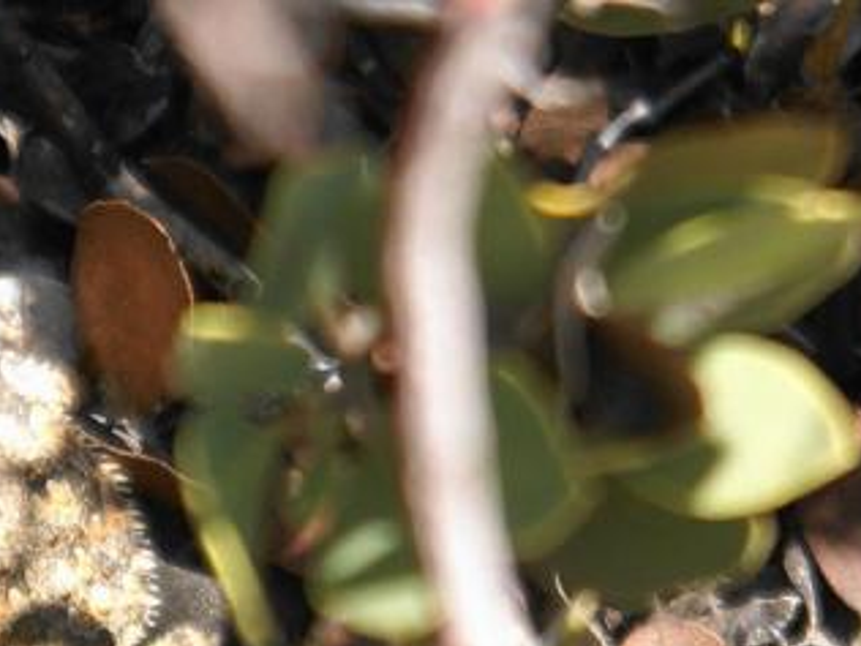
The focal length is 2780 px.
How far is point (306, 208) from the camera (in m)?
0.313
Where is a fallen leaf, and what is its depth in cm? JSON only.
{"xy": [129, 301], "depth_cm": 36.2}
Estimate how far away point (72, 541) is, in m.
0.351
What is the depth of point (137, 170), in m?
0.375
